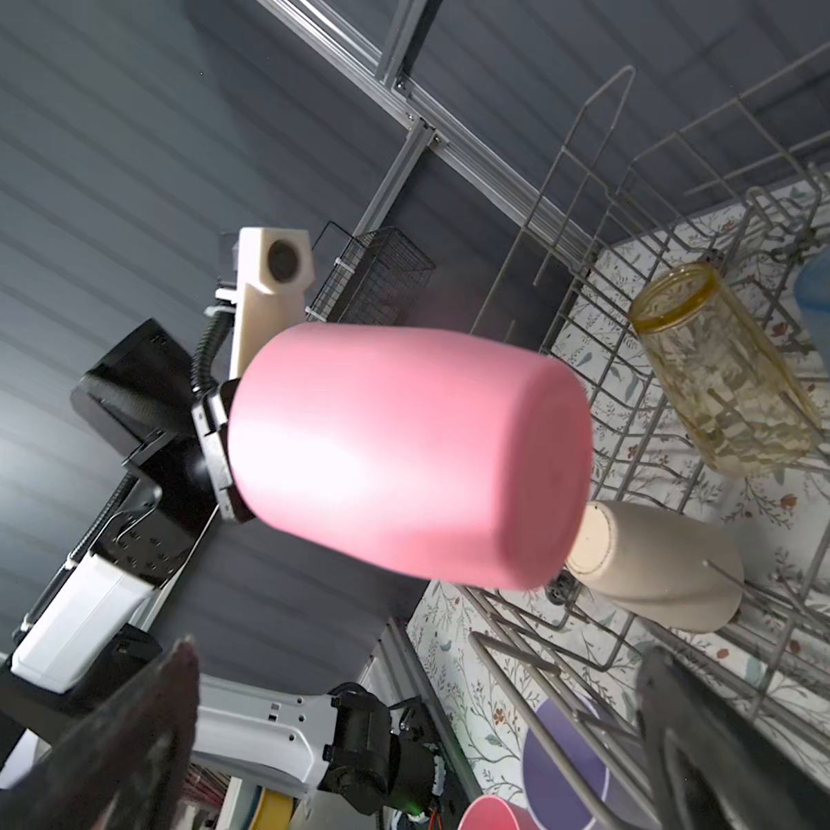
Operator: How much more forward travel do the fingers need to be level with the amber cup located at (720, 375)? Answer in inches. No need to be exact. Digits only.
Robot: 9
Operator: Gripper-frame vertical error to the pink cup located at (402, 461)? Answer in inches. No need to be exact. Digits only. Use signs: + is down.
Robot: -1
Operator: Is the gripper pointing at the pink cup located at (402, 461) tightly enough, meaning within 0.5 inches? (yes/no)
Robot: No
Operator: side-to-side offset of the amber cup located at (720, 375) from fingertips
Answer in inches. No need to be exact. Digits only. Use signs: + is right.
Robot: 8
